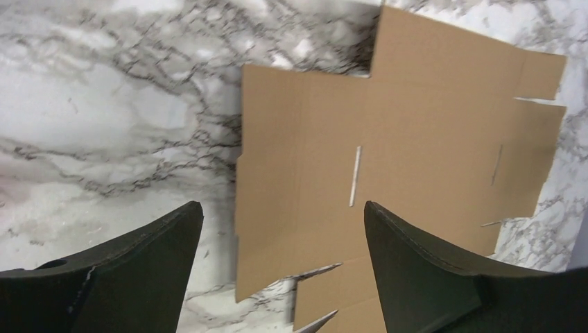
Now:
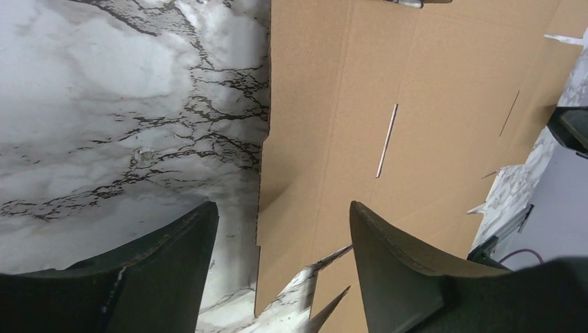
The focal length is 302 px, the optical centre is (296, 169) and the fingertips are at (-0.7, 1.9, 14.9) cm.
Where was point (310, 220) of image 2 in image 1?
[289, 233]
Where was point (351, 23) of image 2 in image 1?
[309, 88]
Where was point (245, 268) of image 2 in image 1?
[232, 263]
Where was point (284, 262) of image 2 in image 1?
[264, 259]
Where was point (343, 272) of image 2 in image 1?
[327, 293]
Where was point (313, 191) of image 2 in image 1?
[289, 208]
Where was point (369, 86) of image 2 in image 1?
[331, 131]
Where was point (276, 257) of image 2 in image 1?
[255, 252]
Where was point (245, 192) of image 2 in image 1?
[233, 200]
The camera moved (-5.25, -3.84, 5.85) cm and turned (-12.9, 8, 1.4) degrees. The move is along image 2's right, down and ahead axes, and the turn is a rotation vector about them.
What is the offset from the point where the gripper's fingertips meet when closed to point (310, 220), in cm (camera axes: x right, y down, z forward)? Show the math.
Same point in image 1: (289, 233)
Lens distortion: small
Corrected for the turn = (289, 233) rotated by (12.9, -8, -1.4) degrees = (248, 165)
Disparity in x = 248 - 310 = -62 px
Pixels from centre = 248 - 296 = -48 px
Depth = (focal length · move right - pixels from centre · move ahead) / disparity = (302 · (-5.25) - (-48) · 5.85) / (-62) = (-1585.5 - (-280.8)) / (-62) = -1304.7 / (-62) = 21.0 cm
Right of the camera = (x - centre x) · depth / focal length = (310 - 296) · 21.0 / 302 = 1.0 cm
Down from the camera = (y - centre y) · depth / focal length = (220 - 169) · 21.0 / 302 = 3.5 cm
Offset = (right, down, depth) - fingertips = (1.0, 3.5, 21.0) - (-0.7, 1.9, 14.9) = (1.7, 1.6, 6.1) cm
If I closed now, would that point be between the fingertips? no
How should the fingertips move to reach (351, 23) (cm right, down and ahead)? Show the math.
Same point in image 1: (309, 88)
Lens distortion: small
Corrected for the turn = (309, 88) rotated by (12.9, -8, -1.4) degrees = (263, 9)
Disparity in x = 263 - 351 = -88 px
Pixels from centre = 263 - 296 = -33 px
Depth = (focal length · move right - pixels from centre · move ahead) / disparity = (302 · (-5.25) - (-33) · 5.85) / (-88) = (-1585.5 - (-193.05)) / (-88) = -1392.45 / (-88) = 15.8 cm
Right of the camera = (x - centre x) · depth / focal length = (351 - 296) · 15.8 / 302 = 2.9 cm
Down from the camera = (y - centre y) · depth / focal length = (23 - 169) · 15.8 / 302 = -7.6 cm
Offset = (right, down, depth) - fingertips = (2.9, -7.6, 15.8) - (-0.7, 1.9, 14.9) = (3.6, -9.5, 0.9) cm
If I closed now, would that point be between the fingertips? no
